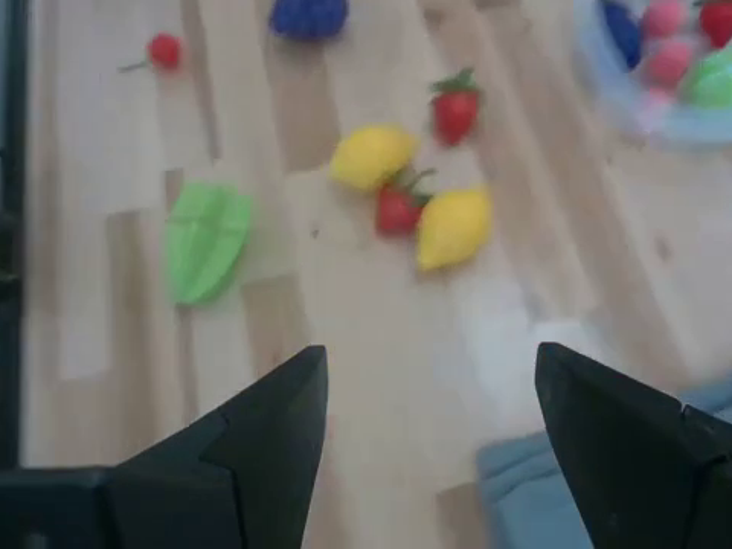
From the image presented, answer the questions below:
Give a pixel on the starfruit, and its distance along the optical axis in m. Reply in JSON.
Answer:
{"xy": [209, 241], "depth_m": 0.307}

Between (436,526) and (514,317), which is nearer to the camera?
(436,526)

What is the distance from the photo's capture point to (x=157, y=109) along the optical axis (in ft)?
1.274

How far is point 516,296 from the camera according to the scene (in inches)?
12.48

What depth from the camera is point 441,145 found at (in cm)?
36.0

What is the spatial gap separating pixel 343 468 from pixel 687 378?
21.4cm

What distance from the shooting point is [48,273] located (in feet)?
1.128

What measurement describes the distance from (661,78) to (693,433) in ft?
1.206

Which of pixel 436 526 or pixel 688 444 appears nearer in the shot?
pixel 688 444

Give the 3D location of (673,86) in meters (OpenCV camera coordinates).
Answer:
(0.222, -0.136, 0.347)

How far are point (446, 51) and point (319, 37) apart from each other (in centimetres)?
10.2

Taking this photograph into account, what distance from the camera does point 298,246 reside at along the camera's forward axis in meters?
0.339

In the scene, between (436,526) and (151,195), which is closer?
(436,526)

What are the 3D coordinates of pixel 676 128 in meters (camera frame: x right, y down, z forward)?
(0.199, -0.093, 0.308)

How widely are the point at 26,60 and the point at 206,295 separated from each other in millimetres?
277

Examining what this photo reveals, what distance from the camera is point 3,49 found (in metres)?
0.417

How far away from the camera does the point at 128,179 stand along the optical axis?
0.367m

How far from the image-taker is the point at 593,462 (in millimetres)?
80
